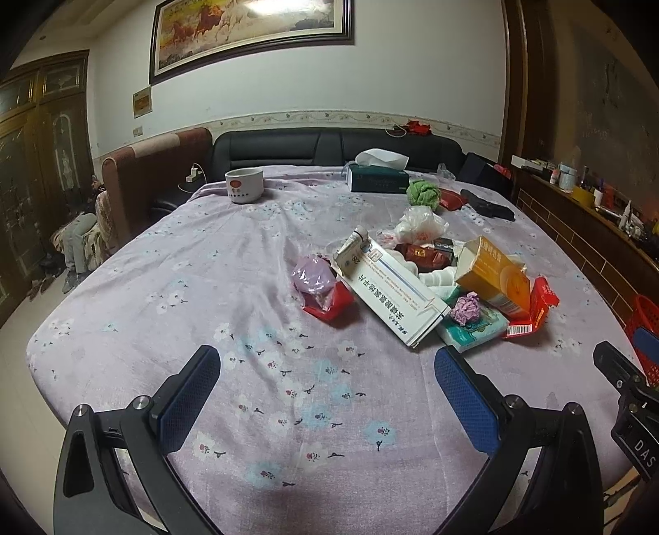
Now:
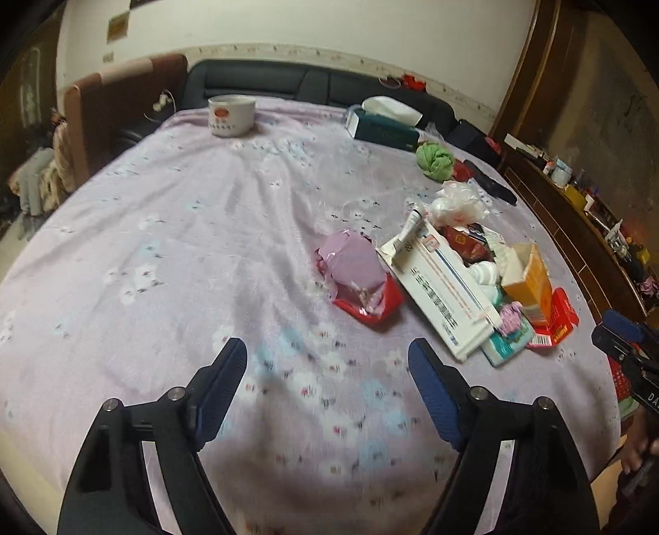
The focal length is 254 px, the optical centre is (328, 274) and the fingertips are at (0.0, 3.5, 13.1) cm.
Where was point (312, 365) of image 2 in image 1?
[279, 348]
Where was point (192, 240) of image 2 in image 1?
[210, 276]
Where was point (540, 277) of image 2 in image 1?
[502, 268]
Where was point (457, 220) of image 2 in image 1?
[422, 239]
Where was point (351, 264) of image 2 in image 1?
[308, 277]
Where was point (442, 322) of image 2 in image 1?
[389, 315]
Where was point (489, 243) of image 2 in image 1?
[455, 251]
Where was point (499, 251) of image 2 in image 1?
[460, 255]
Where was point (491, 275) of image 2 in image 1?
[452, 277]
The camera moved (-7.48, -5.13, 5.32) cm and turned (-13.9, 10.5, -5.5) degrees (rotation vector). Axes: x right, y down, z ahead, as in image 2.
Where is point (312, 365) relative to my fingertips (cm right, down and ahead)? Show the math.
Match in image 1: (279, 348)
Lens distortion: small
Without the rotation = (279, 348) rotated by (13.9, -10.5, 5.5) degrees = (227, 279)
Disparity in y = 279 - 365 = -86 px
Pixels from centre = 279 - 274 = 5 px
Depth = (focal length * move down - pixels from centre * move ahead) / disparity = (254 * (-5.13) - 5 * 5.32) / (-86) = (-1303.02 - 26.6) / (-86) = -1329.62 / (-86) = 15.5 cm
Right of the camera ~ -1.0 cm
Down from the camera ~ 5.8 cm
Offset = (right, down, depth) - fingertips = (-1.0, 5.8, 15.5) - (0.0, 3.5, 13.1) = (-1.0, 2.3, 2.4) cm
If I closed now, would that point be between the fingertips? no
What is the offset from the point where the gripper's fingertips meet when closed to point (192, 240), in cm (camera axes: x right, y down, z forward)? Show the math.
Match in image 1: (210, 276)
Lens distortion: significant, but it mostly cancels in the depth
Without the rotation = (210, 276) rotated by (13.9, -10.5, 5.5) degrees = (145, 194)
Disparity in x = 145 - 192 = -47 px
Pixels from centre = 145 - 328 = -183 px
Depth = (focal length * move right - pixels from centre * move ahead) / disparity = (254 * (-7.48) - (-183) * 5.32) / (-47) = (-1899.92 - (-973.56)) / (-47) = -926.36 / (-47) = 19.7 cm
Right of the camera ~ -11.8 cm
Down from the camera ~ -3.0 cm
Offset = (right, down, depth) - fingertips = (-11.8, -3.0, 19.7) - (0.0, 3.5, 13.1) = (-11.8, -6.5, 6.6) cm
If I closed now, would that point be between the fingertips? no
